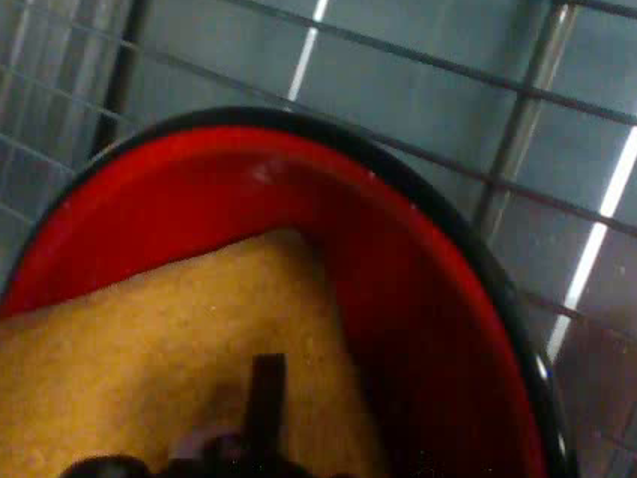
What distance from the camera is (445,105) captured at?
0.32 m

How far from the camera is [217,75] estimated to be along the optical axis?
37.2 cm

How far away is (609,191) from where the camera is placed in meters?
0.29

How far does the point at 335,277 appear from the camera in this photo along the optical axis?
10.92 inches

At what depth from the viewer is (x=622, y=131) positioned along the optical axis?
0.934ft

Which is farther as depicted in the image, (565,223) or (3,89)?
(3,89)

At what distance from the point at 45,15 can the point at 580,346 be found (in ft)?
0.90

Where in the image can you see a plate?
(442,299)

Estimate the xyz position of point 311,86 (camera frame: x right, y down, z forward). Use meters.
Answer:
(-0.003, -0.059, 0.347)

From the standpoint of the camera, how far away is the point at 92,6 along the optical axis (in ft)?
1.34

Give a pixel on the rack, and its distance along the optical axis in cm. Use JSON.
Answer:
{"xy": [486, 60], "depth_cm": 30.8}

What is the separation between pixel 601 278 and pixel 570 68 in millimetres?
69

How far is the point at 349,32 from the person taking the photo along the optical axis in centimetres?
33.9

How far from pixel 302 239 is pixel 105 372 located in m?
0.07

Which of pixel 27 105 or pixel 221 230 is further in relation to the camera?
pixel 27 105

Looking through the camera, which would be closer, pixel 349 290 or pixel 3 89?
pixel 349 290

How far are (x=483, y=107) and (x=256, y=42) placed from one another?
0.10m

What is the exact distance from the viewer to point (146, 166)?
0.940 ft

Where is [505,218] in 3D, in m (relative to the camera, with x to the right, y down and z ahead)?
(0.063, -0.007, 0.306)
